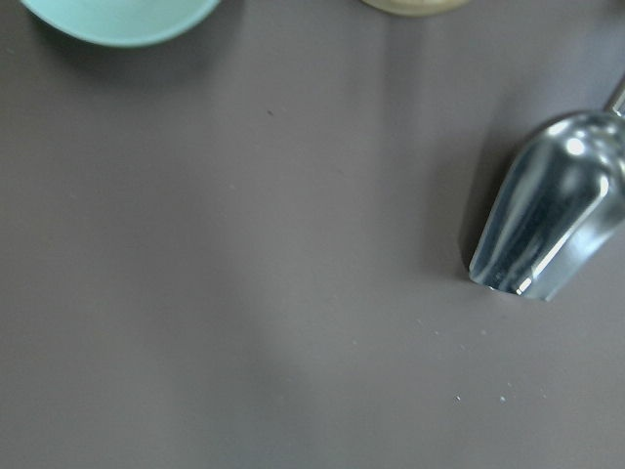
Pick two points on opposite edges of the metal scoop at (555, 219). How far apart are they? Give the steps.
True size ≈ 13.9 cm
Endpoints: (524, 295), (600, 111)
Apparent size = √((600 − 524)² + (295 − 111)²) = 199 px
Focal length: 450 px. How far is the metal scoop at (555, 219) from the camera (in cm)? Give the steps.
Distance from the camera = focal length × true size / apparent size = 450 × 13.9 / 199 = 31.4 cm
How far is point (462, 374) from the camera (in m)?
0.38
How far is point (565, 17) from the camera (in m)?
0.31
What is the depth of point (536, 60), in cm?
31.7
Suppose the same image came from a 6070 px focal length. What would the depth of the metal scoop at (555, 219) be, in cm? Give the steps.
Distance from the camera = focal length × true size / apparent size = 6070 × 13.9 / 199 = 424.0 cm
